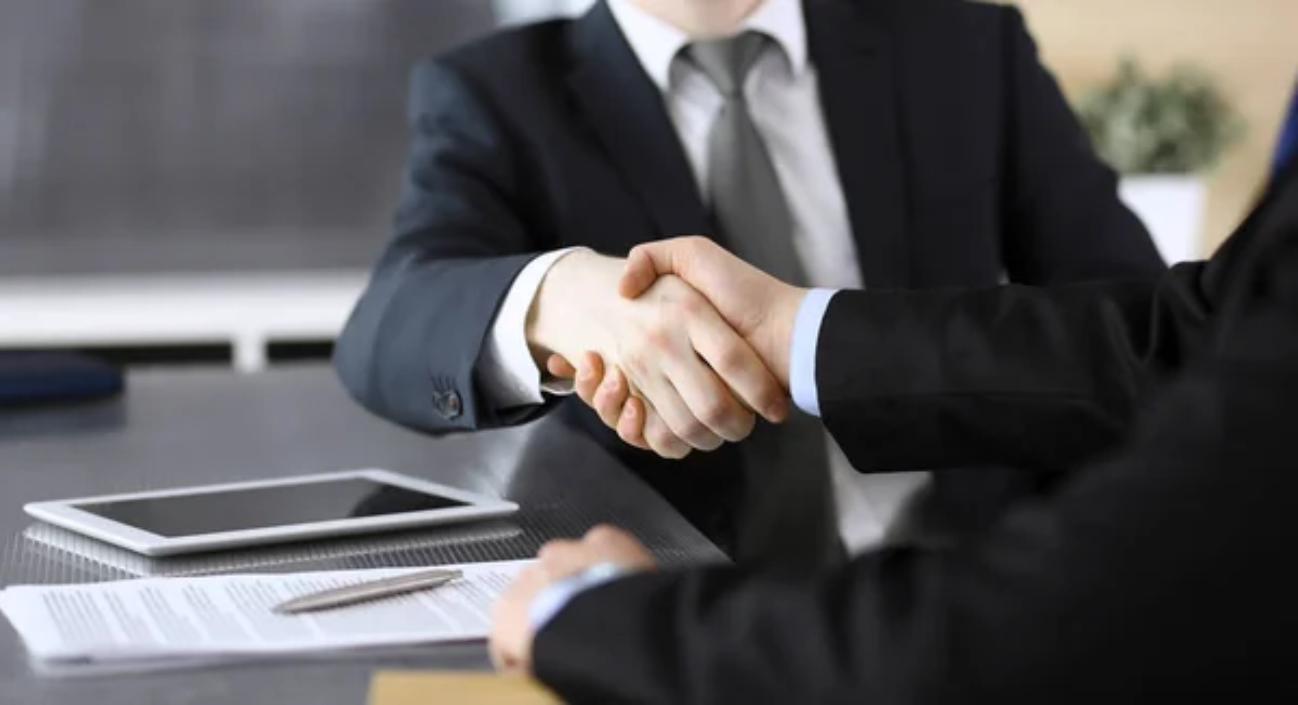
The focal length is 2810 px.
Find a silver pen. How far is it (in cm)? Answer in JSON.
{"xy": [366, 591], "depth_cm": 135.9}
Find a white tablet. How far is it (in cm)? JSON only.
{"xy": [267, 513], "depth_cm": 154.2}
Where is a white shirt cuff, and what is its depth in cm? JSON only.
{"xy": [513, 342], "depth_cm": 176.5}
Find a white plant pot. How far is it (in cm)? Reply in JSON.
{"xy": [1169, 210], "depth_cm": 329.4}
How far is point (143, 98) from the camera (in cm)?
344.7
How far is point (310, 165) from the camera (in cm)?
350.4
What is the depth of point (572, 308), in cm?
172.7
